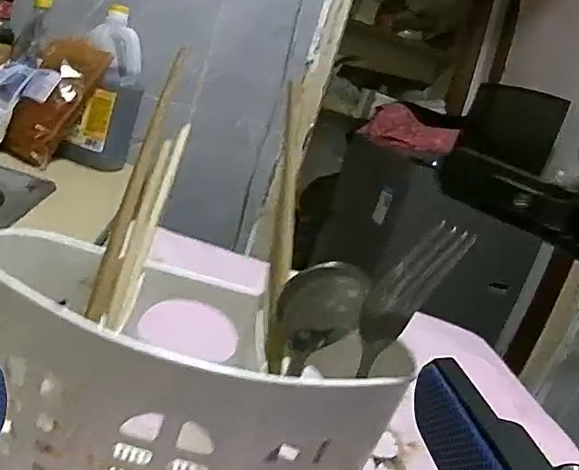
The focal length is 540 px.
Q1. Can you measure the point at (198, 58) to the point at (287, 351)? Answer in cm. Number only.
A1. 71.0

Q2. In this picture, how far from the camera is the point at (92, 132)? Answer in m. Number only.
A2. 0.760

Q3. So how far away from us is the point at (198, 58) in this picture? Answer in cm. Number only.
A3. 84.2

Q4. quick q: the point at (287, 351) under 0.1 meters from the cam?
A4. no

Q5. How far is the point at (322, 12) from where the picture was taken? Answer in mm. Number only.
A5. 848

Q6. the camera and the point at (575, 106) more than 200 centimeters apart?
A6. no

